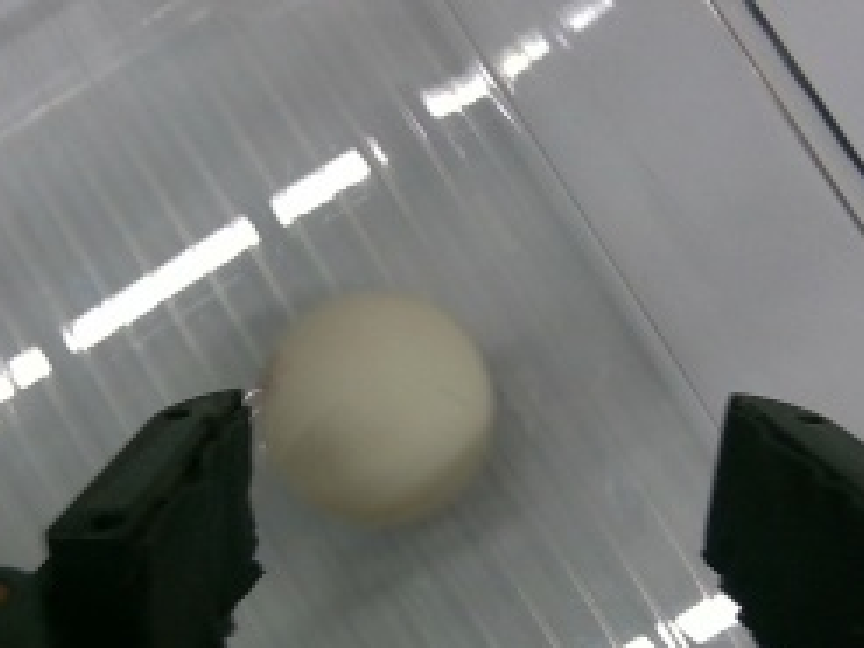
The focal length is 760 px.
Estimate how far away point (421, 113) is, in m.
0.16
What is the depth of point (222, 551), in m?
0.09
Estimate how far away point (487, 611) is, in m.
0.16
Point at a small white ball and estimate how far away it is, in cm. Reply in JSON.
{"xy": [379, 408], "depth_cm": 13.7}
